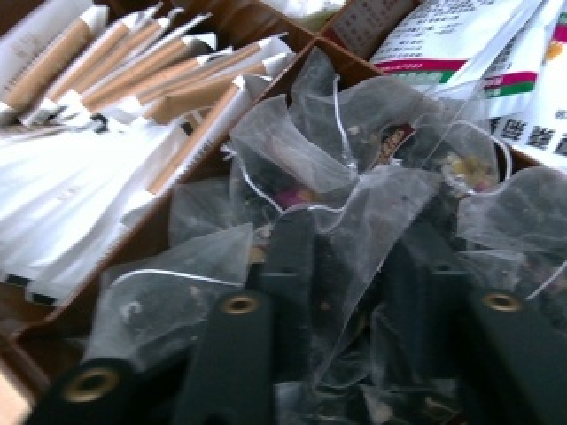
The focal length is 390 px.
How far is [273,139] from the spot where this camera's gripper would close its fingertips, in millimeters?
35

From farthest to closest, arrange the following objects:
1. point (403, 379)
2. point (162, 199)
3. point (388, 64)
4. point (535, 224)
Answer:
point (388, 64)
point (162, 199)
point (535, 224)
point (403, 379)

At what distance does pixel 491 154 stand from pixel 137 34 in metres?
0.144

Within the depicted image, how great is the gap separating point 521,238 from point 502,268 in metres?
0.010

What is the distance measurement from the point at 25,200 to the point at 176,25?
92 mm

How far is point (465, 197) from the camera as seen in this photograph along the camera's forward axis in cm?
10.1

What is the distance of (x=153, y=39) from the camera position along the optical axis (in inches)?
6.38

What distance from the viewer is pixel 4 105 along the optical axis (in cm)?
15.8

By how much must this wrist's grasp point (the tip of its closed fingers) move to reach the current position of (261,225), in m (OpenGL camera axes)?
(-0.025, 0.002, -0.007)

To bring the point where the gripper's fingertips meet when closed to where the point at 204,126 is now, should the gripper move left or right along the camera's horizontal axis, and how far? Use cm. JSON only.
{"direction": "left", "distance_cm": 4.3}

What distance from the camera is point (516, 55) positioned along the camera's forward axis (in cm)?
12.0

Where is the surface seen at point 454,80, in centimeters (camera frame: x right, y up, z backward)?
(5.5, 4.2, -11.8)

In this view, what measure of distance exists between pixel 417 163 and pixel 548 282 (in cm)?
4.6

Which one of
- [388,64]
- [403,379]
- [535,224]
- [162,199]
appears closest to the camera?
[403,379]

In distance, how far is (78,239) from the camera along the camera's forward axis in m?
0.118

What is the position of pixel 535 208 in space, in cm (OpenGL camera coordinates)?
(6.7, 0.1, -9.7)

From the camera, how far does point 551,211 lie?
0.095 m

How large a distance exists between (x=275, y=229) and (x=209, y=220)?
36 mm

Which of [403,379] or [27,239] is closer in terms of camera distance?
[403,379]

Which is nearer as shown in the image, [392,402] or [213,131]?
[392,402]

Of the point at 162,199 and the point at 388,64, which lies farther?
the point at 388,64

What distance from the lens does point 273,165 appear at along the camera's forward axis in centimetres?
11.3

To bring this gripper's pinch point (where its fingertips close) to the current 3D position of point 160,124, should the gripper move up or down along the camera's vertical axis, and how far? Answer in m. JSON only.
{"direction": "up", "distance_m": 0.034}

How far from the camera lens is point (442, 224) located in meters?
0.088

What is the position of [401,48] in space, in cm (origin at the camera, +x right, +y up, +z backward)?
(4.8, 6.6, -15.2)

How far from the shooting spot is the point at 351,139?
0.111 metres
